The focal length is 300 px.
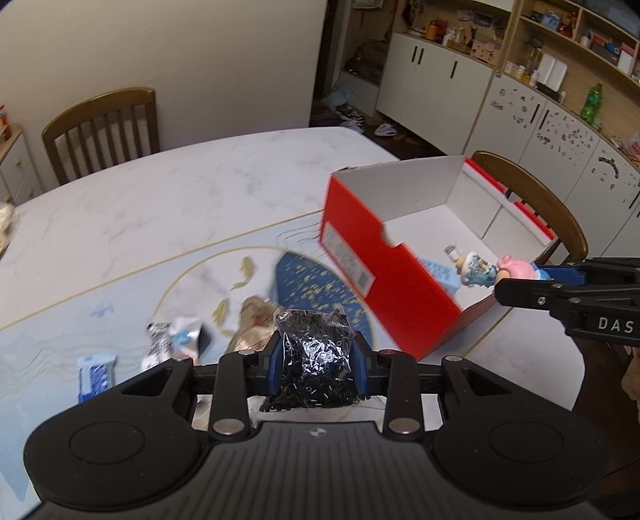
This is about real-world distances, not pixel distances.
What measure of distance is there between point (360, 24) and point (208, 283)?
320.1cm

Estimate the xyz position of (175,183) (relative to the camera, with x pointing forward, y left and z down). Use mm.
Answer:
(465, 247, -144)

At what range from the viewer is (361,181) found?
1.205 ft

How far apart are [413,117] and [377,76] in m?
0.584

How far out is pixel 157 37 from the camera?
0.723 metres

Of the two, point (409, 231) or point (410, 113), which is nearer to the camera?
point (409, 231)

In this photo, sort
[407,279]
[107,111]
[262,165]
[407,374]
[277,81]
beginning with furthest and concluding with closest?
[277,81] → [107,111] → [262,165] → [407,279] → [407,374]

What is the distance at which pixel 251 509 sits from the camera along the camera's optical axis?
0.117ft

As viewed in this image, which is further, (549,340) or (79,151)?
(79,151)

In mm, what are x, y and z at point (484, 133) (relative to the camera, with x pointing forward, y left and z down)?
(1701, -1172, -926)

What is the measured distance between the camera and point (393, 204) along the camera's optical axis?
1.442 ft

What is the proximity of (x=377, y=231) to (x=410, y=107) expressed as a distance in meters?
2.389

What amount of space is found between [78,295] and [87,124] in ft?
2.956

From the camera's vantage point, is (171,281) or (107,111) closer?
(171,281)

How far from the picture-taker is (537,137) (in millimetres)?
1361

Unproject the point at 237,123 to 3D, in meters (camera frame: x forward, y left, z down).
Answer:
(1.201, 0.359, -0.637)

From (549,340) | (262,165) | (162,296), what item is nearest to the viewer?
(162,296)

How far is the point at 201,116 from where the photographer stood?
1.076m

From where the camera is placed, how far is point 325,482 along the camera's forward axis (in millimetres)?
43

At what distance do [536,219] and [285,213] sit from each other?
0.396 m

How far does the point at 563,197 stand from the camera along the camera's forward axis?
1.353 meters

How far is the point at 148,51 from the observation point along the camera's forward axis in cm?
74.8

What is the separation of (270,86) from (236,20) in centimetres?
36.6
